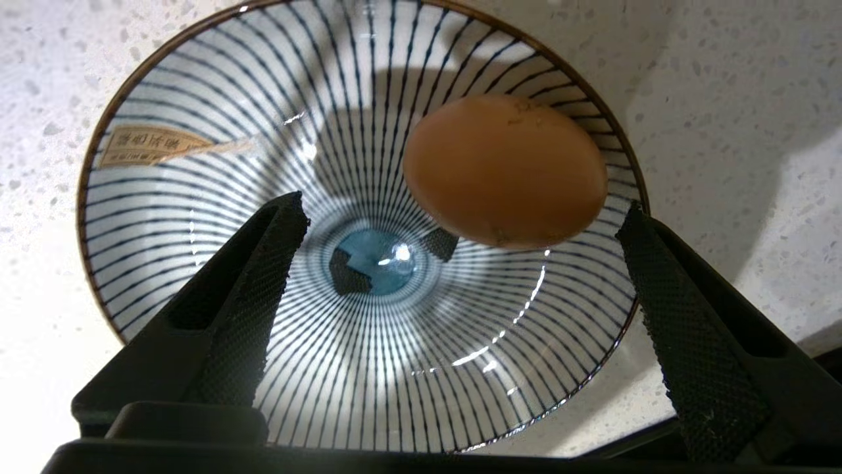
- the egg at pixel (507, 176) width: 4.1 centimeters
- estimated depth of the egg at pixel (507, 176): 11.0 centimeters
- the egg at pixel (507, 176) overall length: 5.7 centimeters
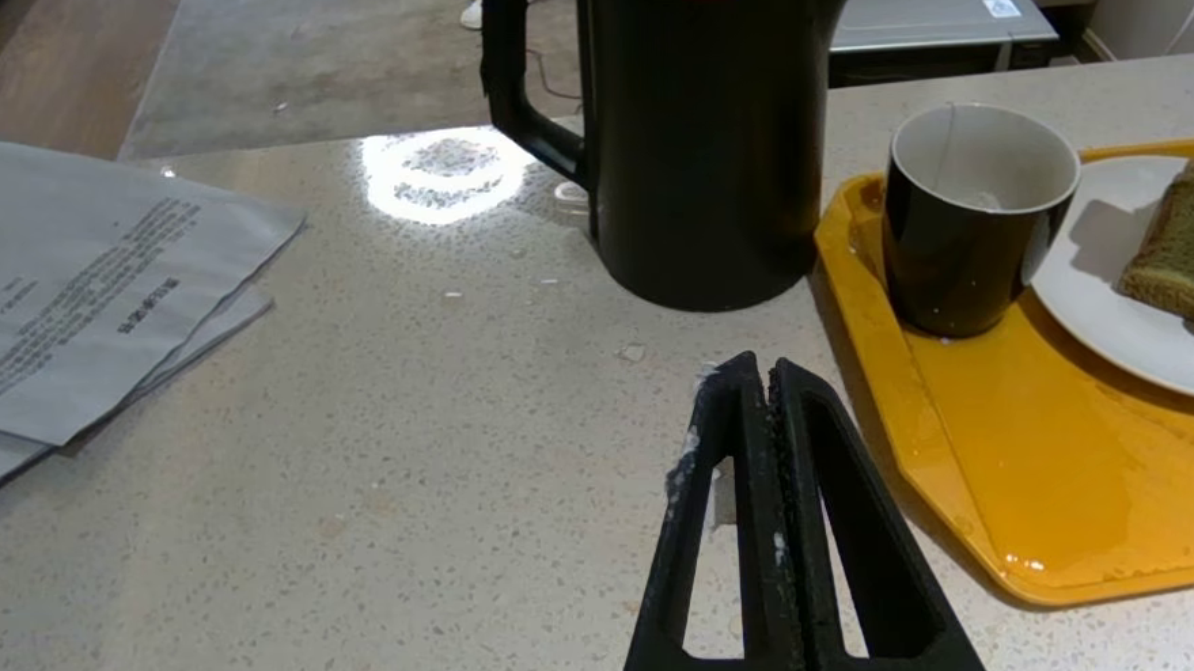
- the mug at pixel (981, 165) width: 8.1 centimeters
- estimated depth of the white plate at pixel (1179, 355): 46.1 centimeters
- the mug at pixel (981, 165) overall length: 11.9 centimeters
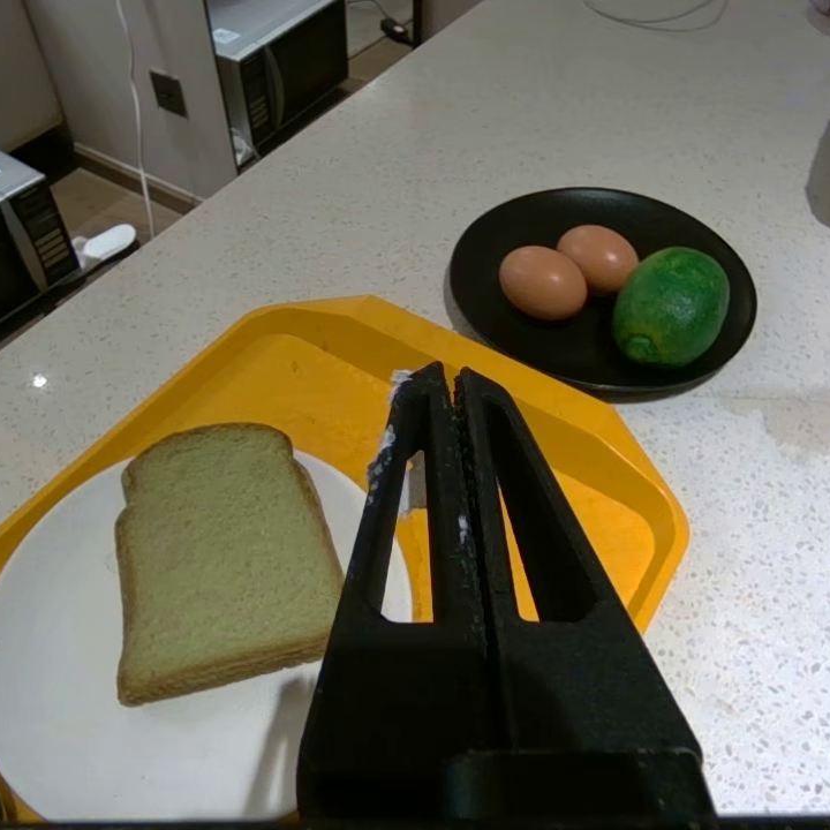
- the bread at pixel (228, 566) width: 10.1 centimeters
- estimated depth of the bread at pixel (228, 566): 35.3 centimeters
